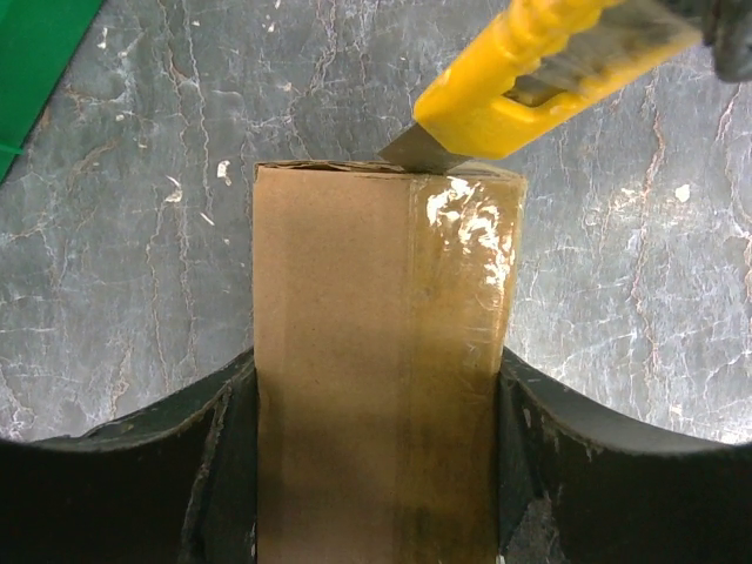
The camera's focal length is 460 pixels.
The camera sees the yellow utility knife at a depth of 6.0 centimetres.
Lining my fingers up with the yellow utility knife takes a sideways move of 2.4 centimetres to the right.
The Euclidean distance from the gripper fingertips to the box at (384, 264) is 5.1 centimetres.
